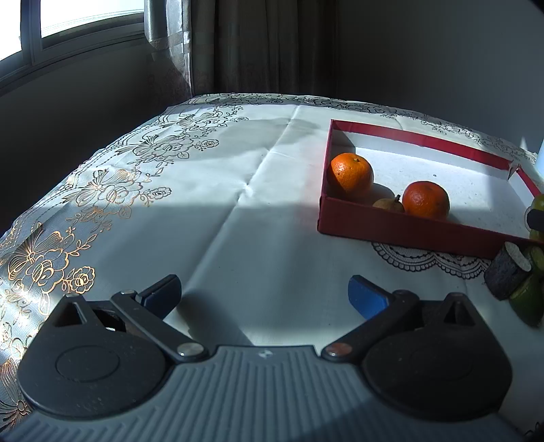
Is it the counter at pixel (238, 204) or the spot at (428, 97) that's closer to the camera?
It looks like the counter at pixel (238, 204) is nearer.
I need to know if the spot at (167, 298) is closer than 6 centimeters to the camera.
Nope
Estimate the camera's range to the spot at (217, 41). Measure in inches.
Somewhere near 23.0 inches.
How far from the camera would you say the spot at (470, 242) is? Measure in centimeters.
15.5 centimeters or so.
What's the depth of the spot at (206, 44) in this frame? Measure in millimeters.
Roughly 562 millimeters from the viewpoint.
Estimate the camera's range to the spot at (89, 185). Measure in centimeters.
26.4 centimeters.
